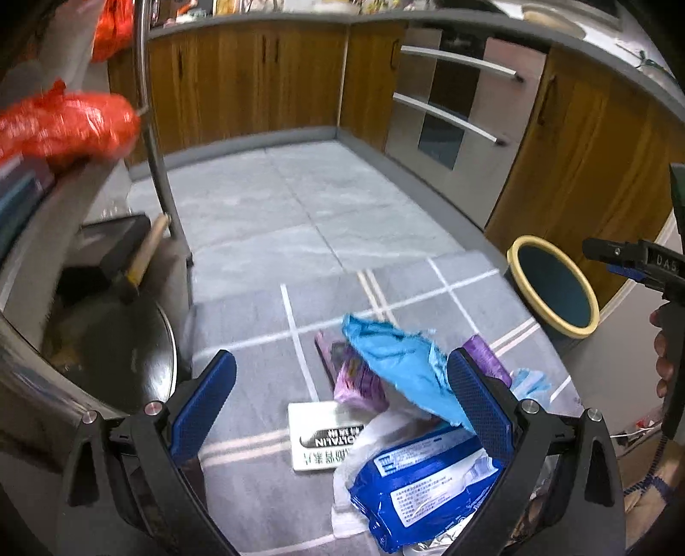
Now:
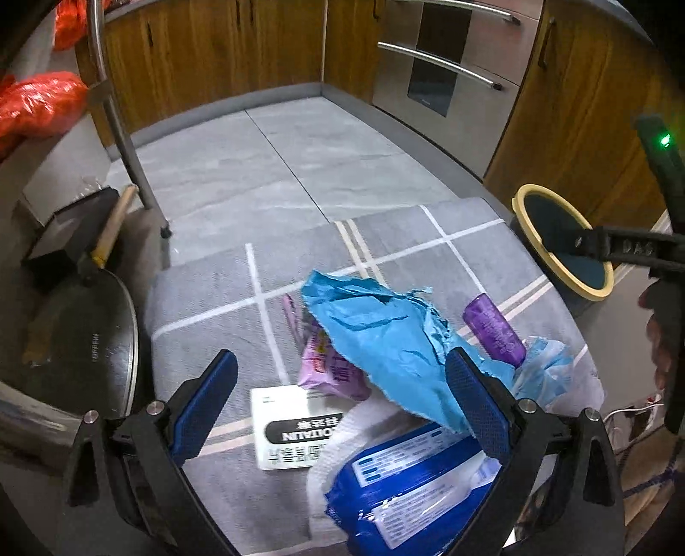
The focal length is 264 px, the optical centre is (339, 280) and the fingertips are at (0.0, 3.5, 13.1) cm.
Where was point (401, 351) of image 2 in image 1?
[413, 374]
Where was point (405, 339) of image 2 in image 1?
[415, 366]
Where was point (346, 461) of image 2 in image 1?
[367, 460]
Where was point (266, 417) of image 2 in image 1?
[300, 427]
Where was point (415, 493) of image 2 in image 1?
[422, 482]
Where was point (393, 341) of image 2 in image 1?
[407, 367]
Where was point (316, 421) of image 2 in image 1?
[342, 430]
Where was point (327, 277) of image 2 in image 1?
[358, 319]
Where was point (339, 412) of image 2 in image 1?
[361, 424]
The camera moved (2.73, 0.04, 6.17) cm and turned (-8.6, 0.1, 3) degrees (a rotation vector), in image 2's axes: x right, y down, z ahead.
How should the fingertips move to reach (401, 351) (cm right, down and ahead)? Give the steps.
In image 1: (413, 374)
Lens distortion: too large to triangulate
Depth: about 16.4 cm
Right of the camera: about 4.0 cm
Down from the camera: about 4.6 cm
Offset = (right, down, depth) - fingertips = (4.0, 4.6, 16.4) - (0.0, 3.5, 13.1) = (4.0, 1.1, 3.3) cm
Would the fingertips close on that exact spot? no
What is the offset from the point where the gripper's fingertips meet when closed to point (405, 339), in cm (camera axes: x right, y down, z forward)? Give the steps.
In image 1: (415, 366)
Lens distortion: too large to triangulate
Depth: about 17.2 cm
Right of the camera: about 4.5 cm
Down from the camera: about 4.0 cm
Offset = (right, down, depth) - fingertips = (4.5, 4.0, 17.2) - (0.0, 3.5, 13.1) = (4.5, 0.5, 4.1) cm
Would the fingertips close on that exact spot? no
